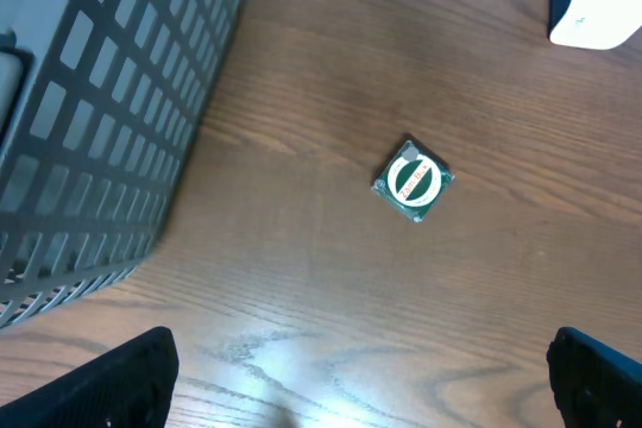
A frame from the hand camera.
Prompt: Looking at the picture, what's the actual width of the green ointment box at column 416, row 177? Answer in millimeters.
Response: Close to 64mm.

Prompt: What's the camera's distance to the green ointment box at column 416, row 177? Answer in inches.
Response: Looks like 16.0in.

